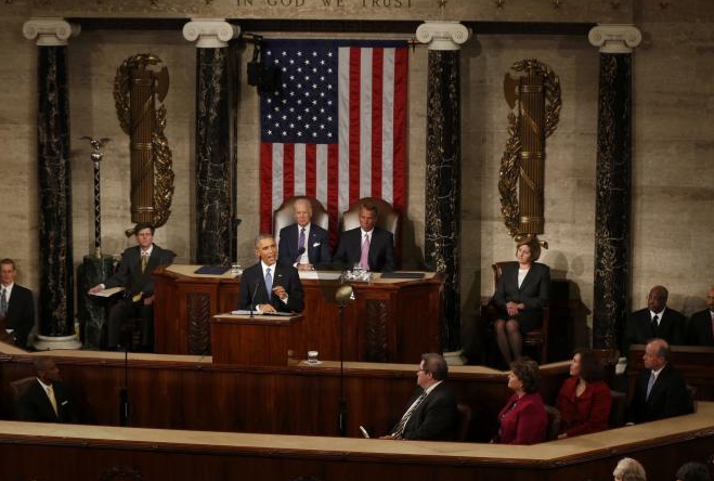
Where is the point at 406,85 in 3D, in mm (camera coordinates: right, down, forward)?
(537, -1675, 16832)

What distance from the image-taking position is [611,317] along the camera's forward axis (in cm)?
1623

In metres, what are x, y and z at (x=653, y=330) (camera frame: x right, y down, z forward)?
(2.96, 0.90, 15.73)

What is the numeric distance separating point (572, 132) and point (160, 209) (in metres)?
4.54

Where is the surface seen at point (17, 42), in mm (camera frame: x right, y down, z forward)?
(-3676, -2142, 16793)

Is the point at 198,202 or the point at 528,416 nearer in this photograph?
the point at 528,416

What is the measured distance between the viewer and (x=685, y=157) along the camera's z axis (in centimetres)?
1623

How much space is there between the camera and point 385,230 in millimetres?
16333

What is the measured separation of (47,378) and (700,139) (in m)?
7.40

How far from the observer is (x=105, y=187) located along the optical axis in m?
17.3

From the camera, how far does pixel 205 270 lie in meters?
15.6

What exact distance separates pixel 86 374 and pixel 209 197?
3974 millimetres

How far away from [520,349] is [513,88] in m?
2.92

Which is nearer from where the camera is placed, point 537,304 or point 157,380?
point 157,380

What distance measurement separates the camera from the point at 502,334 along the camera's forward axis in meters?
15.5

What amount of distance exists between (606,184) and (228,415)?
5417 mm

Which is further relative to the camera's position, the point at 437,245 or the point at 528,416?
the point at 437,245

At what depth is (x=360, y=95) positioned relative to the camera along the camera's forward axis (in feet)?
55.3

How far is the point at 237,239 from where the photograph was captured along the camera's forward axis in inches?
681

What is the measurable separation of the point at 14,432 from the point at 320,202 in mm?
6247

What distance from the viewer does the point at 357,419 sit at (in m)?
12.6
